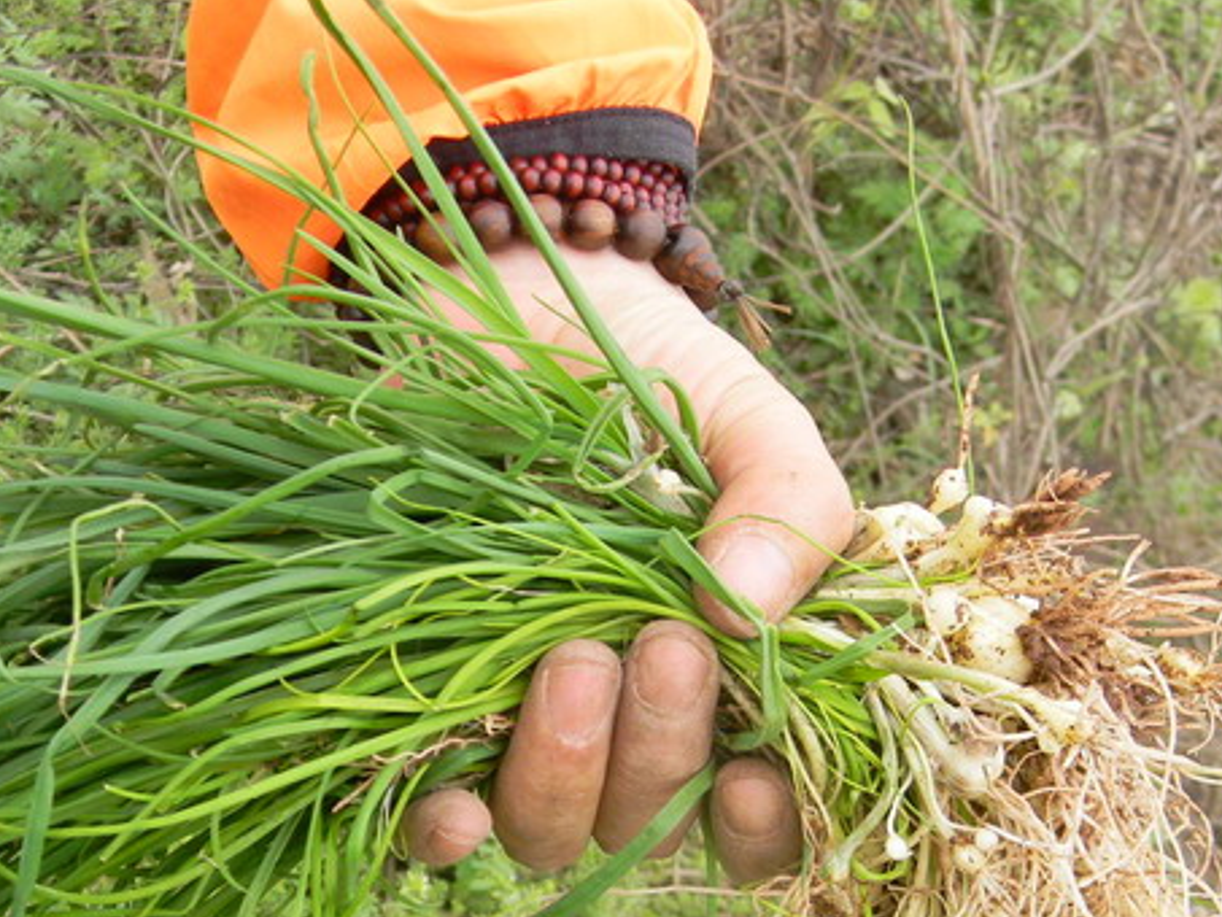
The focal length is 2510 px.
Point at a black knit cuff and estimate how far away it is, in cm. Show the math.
Location: (575, 138)
Edges: (379, 190), (697, 133)
Size in the image = sqrt((697 - 379)^2 + (190 - 133)^2) = 323 px
Actual size: about 7.0 cm
Depth = focal length * actual size / size in the image = 2510 * 7.0 / 323 = 54.4 cm
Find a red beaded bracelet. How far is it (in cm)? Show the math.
Location: (573, 214)
Edges: (379, 192), (705, 235)
Size in the image = sqrt((705 - 379)^2 + (235 - 192)^2) = 329 px
Actual size: about 7.2 cm
Depth = focal length * actual size / size in the image = 2510 * 7.2 / 329 = 54.9 cm
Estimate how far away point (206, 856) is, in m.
0.46
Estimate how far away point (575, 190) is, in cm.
54.0
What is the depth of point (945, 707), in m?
0.51
